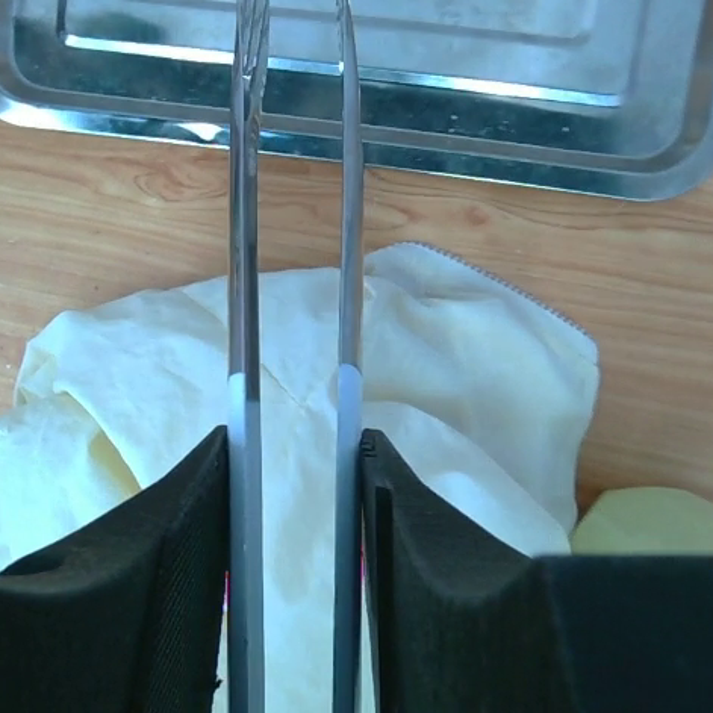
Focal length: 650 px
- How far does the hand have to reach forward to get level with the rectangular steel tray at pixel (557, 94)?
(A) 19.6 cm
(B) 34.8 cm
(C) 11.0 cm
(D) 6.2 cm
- A
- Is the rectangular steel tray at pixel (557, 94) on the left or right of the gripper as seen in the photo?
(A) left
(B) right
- B
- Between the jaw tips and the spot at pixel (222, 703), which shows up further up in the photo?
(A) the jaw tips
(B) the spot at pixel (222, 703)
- A
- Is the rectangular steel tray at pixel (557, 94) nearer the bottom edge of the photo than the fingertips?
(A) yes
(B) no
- B
